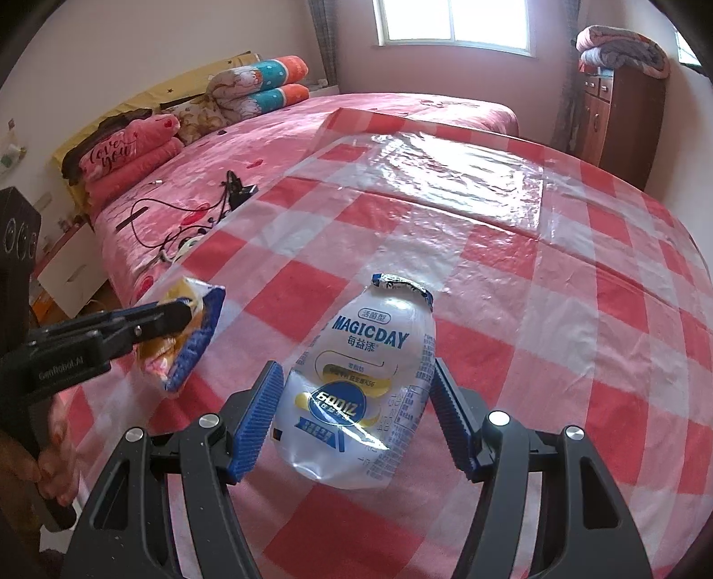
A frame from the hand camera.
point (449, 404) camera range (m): 0.088
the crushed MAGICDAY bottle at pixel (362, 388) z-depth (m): 0.102
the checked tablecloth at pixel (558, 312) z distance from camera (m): 0.145
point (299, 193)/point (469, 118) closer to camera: point (299, 193)
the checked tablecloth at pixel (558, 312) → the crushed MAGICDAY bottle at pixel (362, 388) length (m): 0.138
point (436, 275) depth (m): 0.181
